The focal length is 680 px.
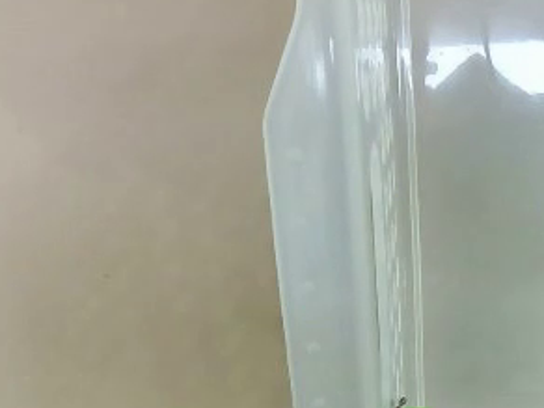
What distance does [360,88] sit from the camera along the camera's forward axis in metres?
0.09

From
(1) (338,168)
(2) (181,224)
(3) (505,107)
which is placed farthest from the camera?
(2) (181,224)

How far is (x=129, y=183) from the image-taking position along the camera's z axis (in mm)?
196

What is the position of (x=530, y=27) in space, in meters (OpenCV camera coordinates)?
(0.065, -0.046, 0.160)

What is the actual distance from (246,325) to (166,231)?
36 millimetres

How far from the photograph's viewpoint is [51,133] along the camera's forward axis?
0.648 ft

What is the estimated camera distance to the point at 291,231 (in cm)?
9.1

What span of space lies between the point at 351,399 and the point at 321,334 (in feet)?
0.04

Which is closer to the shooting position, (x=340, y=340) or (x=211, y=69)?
(x=340, y=340)

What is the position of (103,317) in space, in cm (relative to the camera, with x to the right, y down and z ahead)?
(-5.4, 3.5, 21.0)

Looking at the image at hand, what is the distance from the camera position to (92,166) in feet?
0.65

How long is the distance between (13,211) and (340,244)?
14.8 cm

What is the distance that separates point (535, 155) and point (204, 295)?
0.10 metres

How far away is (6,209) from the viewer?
208mm

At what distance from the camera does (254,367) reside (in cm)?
20.2

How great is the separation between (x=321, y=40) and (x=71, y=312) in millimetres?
153

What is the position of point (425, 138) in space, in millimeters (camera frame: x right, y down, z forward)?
(40, -17, 174)

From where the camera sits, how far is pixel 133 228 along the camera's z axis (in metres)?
0.20

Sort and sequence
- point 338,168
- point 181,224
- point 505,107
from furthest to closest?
point 181,224
point 505,107
point 338,168

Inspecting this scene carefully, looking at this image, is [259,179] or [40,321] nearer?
[259,179]

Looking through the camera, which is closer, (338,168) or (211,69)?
(338,168)

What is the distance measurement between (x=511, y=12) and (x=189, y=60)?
0.09 meters

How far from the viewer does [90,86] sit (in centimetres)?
19.1
